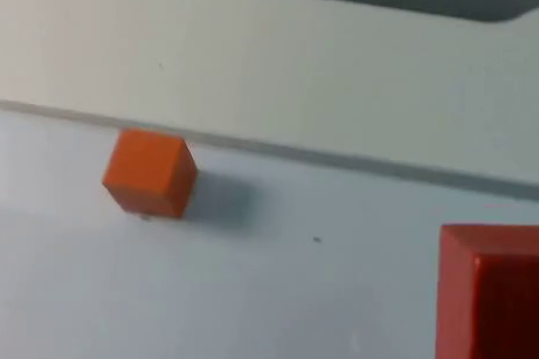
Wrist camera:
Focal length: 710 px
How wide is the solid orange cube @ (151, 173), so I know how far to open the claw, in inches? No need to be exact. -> Approximately 3 in.
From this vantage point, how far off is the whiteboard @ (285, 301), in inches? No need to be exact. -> 21 in from the camera.
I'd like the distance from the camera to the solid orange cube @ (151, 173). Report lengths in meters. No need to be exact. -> 0.53 m.
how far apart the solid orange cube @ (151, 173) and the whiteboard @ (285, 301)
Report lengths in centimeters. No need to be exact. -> Best guess: 14 cm.
